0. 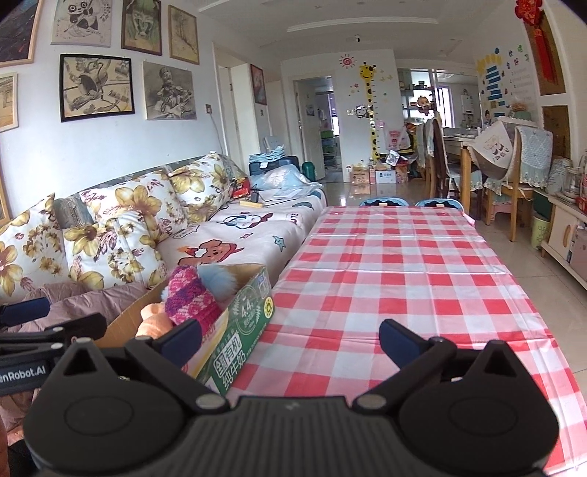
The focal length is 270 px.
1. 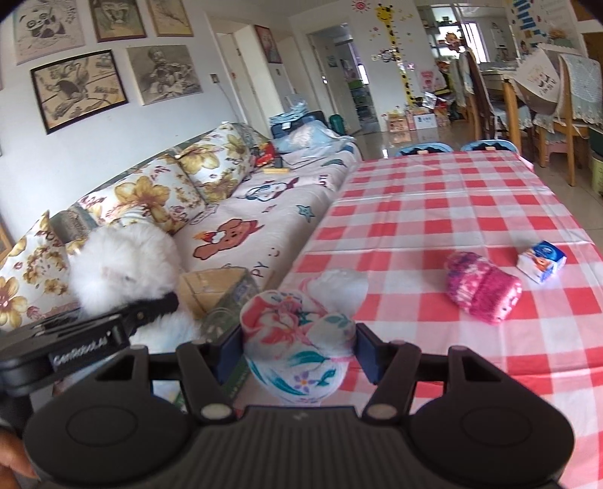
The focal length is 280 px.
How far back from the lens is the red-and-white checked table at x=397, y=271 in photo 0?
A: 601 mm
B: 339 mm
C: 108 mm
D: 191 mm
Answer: A: 601 mm
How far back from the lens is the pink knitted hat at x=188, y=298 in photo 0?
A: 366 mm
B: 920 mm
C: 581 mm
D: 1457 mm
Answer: A: 366 mm
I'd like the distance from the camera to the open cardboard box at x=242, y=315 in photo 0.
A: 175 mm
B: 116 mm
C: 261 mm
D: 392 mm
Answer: D: 392 mm
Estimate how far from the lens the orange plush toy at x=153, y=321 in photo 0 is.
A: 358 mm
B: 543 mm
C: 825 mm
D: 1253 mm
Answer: A: 358 mm
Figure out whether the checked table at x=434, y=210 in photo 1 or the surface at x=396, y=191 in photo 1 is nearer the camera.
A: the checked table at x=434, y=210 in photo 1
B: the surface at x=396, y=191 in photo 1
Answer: A: the checked table at x=434, y=210 in photo 1
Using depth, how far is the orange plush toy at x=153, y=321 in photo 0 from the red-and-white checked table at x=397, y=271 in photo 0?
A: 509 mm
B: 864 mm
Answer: A: 509 mm
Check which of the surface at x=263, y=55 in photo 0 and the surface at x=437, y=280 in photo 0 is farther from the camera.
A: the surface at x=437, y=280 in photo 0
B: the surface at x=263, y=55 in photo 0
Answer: B: the surface at x=263, y=55 in photo 0
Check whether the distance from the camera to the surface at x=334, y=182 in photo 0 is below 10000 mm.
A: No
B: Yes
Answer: B: Yes
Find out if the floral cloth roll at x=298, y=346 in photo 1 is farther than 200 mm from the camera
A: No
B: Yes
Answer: A: No
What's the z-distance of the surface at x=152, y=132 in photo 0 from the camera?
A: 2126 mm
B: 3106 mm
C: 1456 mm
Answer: C: 1456 mm
